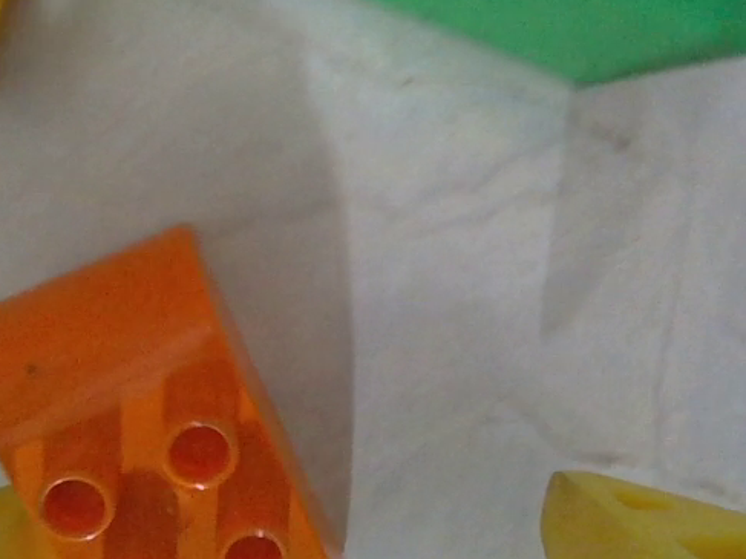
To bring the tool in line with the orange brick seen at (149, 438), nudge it left.
